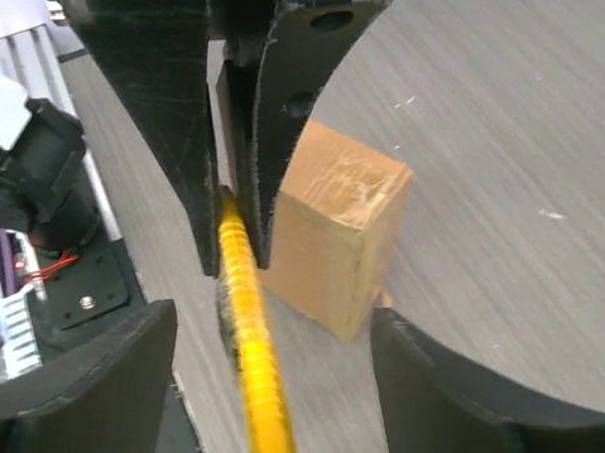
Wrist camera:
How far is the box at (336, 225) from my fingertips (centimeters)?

12.2 centimeters.

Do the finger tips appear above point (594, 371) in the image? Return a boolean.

True.

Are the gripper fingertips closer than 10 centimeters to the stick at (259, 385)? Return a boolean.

True

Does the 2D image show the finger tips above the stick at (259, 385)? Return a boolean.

True.

